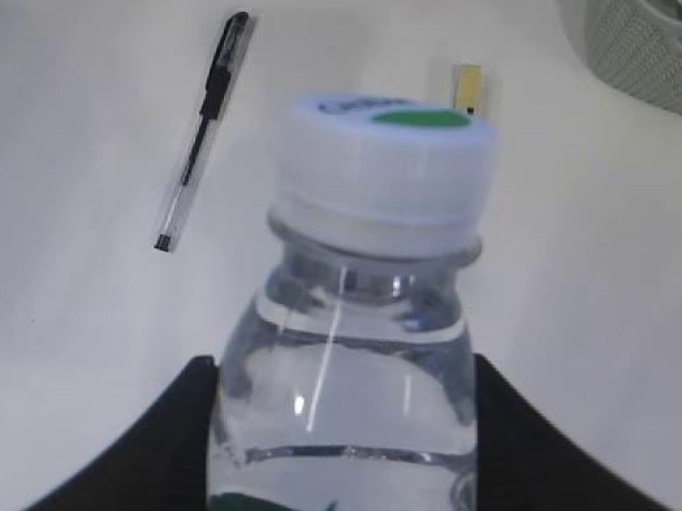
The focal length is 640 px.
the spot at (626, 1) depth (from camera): 29 centimetres
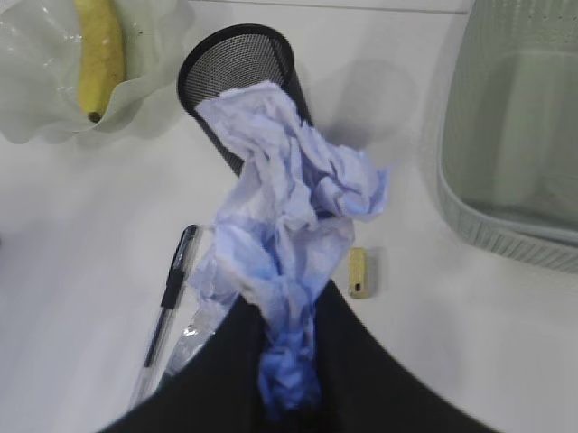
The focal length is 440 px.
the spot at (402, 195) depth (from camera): 34 centimetres
